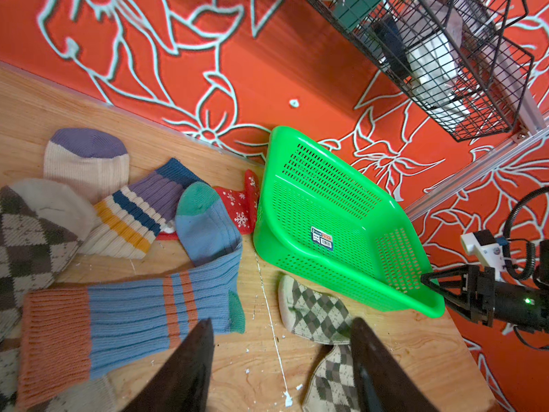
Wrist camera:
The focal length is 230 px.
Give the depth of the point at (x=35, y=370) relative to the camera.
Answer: Approximately 17.0 cm.
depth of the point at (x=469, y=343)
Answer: That's 59.9 cm.
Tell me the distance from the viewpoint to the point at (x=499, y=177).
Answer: Looks like 61.0 cm.
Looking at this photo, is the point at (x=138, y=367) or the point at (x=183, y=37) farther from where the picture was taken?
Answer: It's the point at (x=183, y=37).
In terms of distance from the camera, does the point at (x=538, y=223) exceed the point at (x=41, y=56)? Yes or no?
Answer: Yes
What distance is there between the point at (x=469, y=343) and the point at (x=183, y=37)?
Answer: Roughly 89.0 cm in a straight line.
